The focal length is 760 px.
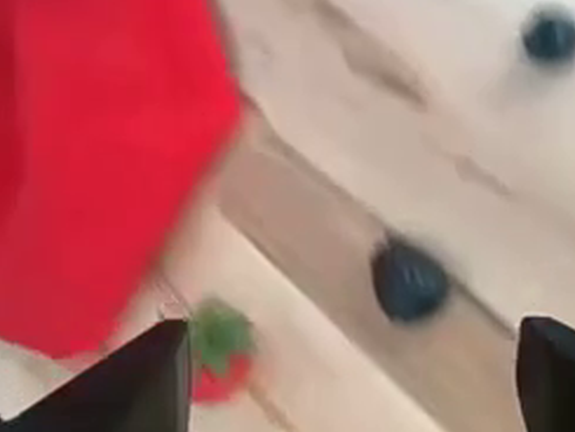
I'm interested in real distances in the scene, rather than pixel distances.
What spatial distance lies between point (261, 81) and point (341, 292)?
0.260 feet

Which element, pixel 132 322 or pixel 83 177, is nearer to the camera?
pixel 83 177

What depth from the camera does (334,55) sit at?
0.826ft

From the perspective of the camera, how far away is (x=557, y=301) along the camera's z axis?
0.730ft

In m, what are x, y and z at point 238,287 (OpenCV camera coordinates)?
(-0.019, 0.027, 0.289)

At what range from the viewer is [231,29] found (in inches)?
10.76

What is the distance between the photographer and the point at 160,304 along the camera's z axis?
0.31 metres

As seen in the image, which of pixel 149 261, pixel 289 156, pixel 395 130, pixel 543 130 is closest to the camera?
pixel 543 130

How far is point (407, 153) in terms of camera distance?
24.2cm

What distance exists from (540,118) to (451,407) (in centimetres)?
9.7

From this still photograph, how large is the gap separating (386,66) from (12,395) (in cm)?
25.8

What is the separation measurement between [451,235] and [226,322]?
93mm

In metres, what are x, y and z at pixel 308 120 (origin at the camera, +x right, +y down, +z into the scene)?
(0.007, -0.032, 0.261)

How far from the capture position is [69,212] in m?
0.28

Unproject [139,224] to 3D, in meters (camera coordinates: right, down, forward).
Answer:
(-0.055, 0.003, 0.285)

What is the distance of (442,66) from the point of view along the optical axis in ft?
0.76

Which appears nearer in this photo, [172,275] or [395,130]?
[395,130]

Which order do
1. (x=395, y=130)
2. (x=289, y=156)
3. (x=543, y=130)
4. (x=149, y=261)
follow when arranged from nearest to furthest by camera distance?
(x=543, y=130)
(x=395, y=130)
(x=289, y=156)
(x=149, y=261)

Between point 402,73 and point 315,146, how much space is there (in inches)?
1.58

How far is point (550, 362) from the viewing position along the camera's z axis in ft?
0.30

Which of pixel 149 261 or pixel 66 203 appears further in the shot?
pixel 149 261

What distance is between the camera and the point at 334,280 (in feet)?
0.87

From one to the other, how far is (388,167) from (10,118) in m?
0.18
